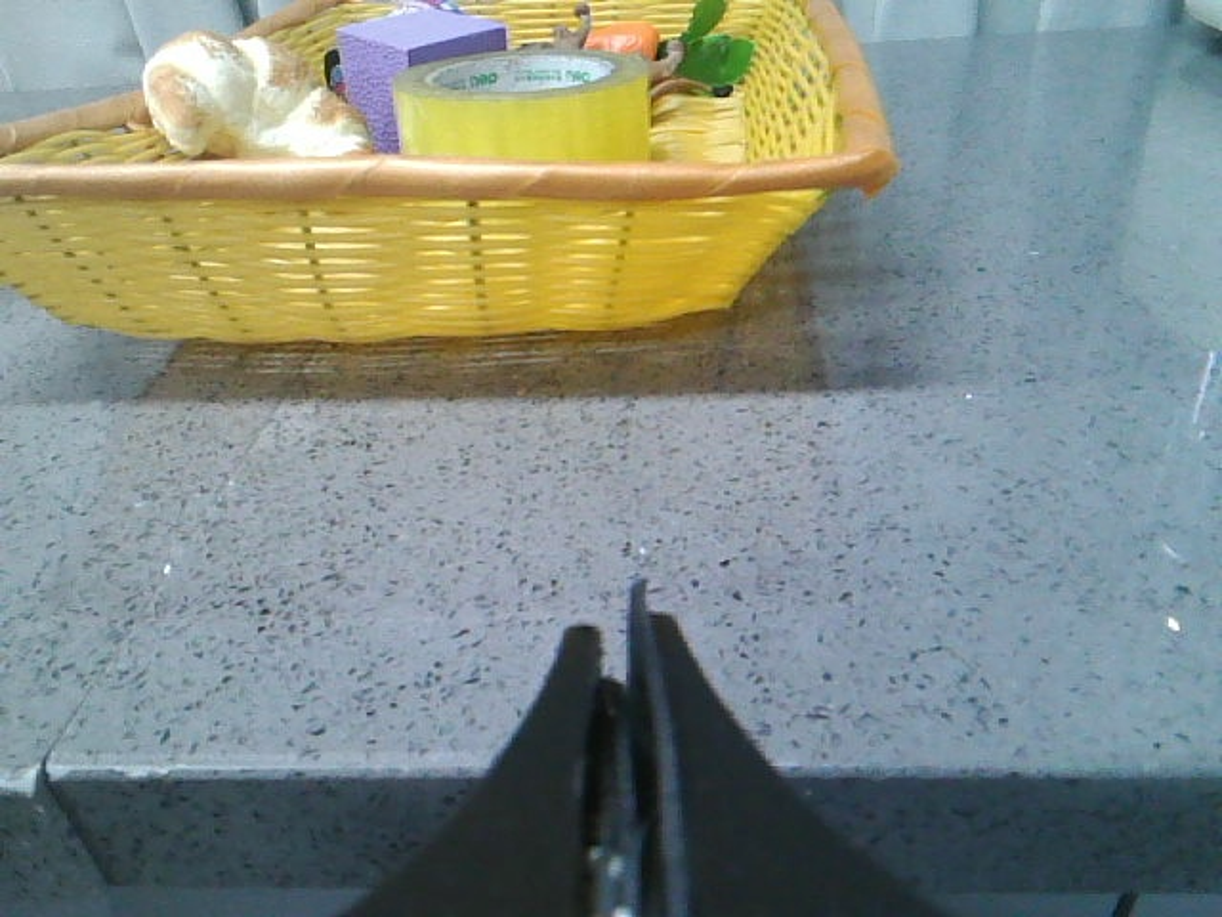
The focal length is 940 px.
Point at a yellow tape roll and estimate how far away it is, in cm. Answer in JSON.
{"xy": [526, 106], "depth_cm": 36.0}
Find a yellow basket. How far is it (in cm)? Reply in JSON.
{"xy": [442, 251], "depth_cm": 26.2}
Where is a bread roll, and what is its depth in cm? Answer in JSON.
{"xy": [231, 100], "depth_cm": 39.1}
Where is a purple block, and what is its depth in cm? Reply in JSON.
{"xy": [398, 58], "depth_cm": 43.0}
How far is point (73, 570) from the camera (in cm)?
23.4
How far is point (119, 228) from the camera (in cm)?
26.2
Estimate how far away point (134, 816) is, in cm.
18.5
